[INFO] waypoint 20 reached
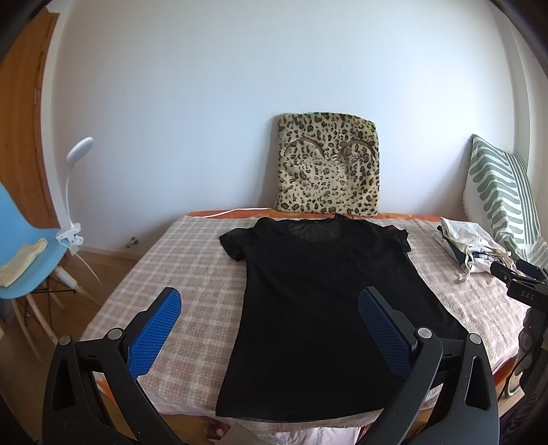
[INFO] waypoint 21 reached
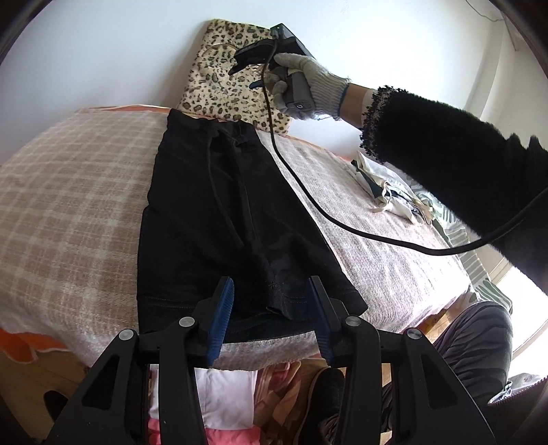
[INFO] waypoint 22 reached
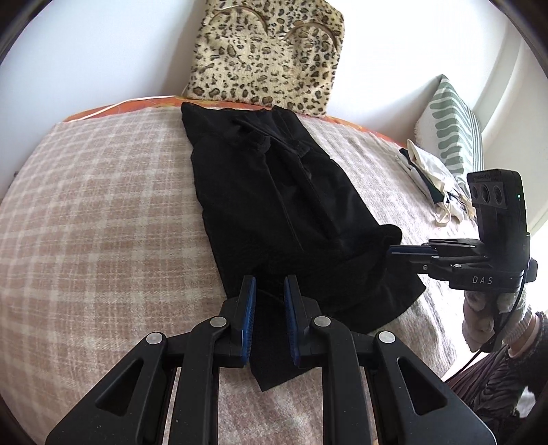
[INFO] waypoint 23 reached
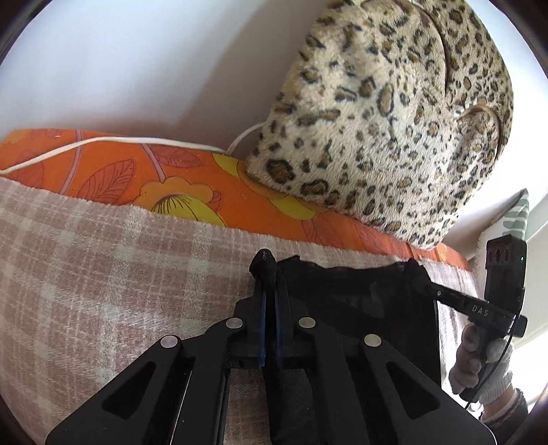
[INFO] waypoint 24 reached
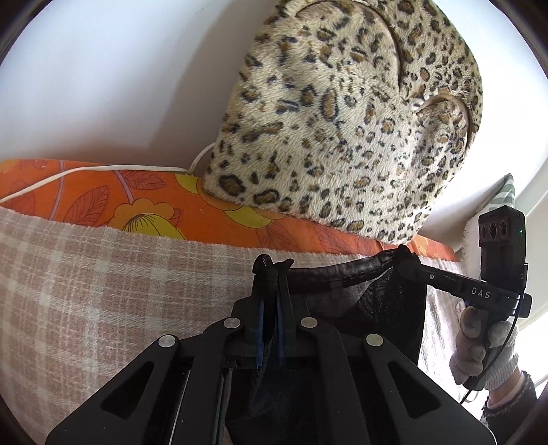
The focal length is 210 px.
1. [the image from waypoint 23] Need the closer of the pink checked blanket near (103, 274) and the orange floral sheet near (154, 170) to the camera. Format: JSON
{"answer": "pink checked blanket"}
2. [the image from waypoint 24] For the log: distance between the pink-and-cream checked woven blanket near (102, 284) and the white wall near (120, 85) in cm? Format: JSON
{"answer_cm": 23.3}
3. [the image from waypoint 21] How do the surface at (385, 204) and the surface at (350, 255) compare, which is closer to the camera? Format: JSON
{"answer": "surface at (350, 255)"}
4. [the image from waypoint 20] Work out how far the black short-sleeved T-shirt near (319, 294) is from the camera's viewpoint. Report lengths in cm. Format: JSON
{"answer_cm": 36.5}
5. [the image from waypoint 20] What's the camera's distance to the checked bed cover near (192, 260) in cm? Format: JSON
{"answer_cm": 49.7}
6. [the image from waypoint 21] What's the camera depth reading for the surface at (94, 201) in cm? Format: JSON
{"answer_cm": 18.1}
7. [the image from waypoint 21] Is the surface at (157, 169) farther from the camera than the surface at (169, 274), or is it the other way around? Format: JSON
{"answer": "surface at (157, 169)"}
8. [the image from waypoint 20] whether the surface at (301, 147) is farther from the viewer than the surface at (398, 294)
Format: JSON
{"answer": true}
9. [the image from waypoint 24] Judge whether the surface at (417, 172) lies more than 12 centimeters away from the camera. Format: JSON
{"answer": true}
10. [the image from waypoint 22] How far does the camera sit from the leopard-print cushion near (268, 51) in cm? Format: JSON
{"answer_cm": 37.4}
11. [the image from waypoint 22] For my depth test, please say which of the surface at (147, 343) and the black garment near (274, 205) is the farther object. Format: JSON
{"answer": "black garment near (274, 205)"}
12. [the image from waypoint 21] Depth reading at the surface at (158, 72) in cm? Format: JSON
{"answer_cm": 50.2}
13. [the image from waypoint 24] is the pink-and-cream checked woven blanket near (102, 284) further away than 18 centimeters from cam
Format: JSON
{"answer": false}
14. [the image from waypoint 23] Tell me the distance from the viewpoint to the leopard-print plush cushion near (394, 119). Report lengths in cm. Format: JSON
{"answer_cm": 16.0}
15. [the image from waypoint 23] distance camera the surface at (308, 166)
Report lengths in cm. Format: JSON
{"answer_cm": 18.0}
